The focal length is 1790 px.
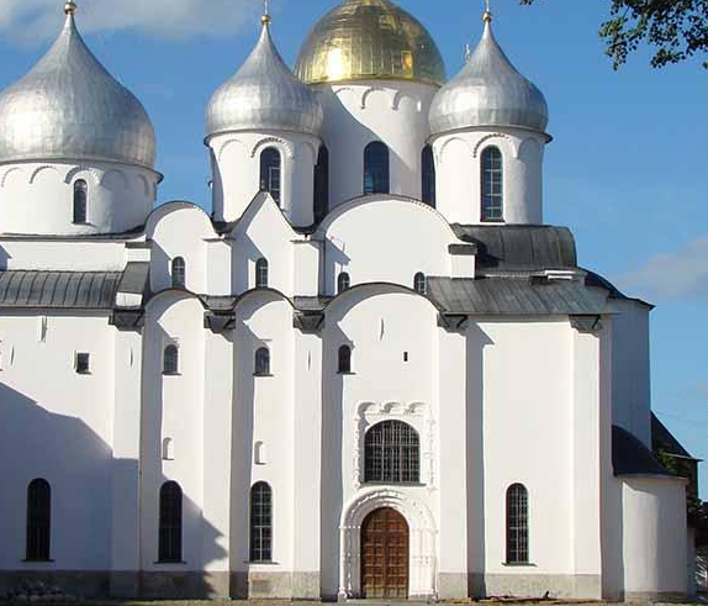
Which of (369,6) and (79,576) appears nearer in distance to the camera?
(79,576)

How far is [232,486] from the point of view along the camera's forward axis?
148 feet

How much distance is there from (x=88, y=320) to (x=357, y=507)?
8.41m

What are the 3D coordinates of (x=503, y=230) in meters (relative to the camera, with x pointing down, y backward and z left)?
(-1.99, -49.08, -4.09)

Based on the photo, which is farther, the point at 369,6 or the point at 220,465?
the point at 369,6

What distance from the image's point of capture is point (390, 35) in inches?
2070

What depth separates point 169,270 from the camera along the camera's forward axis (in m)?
47.3

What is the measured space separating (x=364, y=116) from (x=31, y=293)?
1153 cm

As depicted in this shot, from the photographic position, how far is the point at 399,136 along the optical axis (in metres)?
51.9

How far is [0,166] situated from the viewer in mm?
48672

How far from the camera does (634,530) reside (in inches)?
1793

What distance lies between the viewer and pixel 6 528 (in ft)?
148

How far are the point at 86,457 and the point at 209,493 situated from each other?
3276 mm

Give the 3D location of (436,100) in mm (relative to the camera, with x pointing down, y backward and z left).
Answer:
(-5696, -50538, -2309)

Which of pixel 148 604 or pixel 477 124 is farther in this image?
pixel 477 124

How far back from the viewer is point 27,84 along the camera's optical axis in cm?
4874

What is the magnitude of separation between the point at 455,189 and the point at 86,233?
405 inches

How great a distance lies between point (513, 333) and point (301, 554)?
25.6 ft

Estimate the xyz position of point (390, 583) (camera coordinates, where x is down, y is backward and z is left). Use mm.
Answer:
(7151, -45851, -929)

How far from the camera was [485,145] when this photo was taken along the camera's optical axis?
49.9 m

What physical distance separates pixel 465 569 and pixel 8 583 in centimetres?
1145
